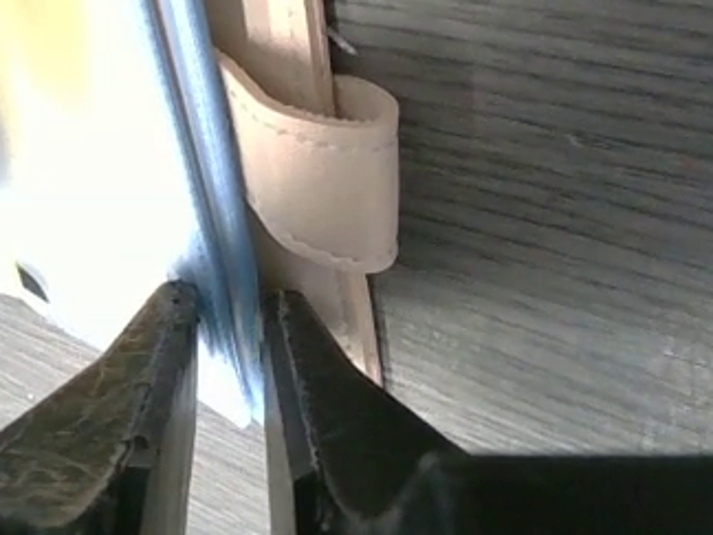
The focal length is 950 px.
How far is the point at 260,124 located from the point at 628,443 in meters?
0.067

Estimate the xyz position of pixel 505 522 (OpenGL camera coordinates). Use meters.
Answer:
(0.005, -0.009, -0.035)

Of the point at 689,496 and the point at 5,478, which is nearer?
the point at 689,496

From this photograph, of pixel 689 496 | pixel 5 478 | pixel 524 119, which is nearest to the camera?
pixel 689 496

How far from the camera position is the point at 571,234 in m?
0.120

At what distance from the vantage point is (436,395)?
0.497 feet

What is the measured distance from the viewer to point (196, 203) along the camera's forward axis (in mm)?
131

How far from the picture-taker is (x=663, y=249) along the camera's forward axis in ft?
0.377

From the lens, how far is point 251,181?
125 mm

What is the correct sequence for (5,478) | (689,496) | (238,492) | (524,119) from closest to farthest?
(689,496), (5,478), (524,119), (238,492)

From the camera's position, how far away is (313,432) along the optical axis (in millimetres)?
88

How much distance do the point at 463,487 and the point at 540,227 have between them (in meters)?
0.089

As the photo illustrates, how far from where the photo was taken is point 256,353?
149 mm

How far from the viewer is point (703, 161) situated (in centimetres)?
10.6

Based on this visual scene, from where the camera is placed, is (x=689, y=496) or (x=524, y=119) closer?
(x=689, y=496)

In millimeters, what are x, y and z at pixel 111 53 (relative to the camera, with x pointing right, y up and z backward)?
(-33, 29, -125)

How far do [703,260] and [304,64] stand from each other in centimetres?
5.2

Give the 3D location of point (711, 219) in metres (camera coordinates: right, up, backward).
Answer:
(0.038, 0.006, -0.109)

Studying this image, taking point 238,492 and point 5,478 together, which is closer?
point 5,478

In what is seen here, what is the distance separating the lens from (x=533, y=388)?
0.140 m

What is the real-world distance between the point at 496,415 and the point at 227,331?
0.138 ft

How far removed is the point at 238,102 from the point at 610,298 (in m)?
0.052

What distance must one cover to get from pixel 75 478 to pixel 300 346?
0.144 ft
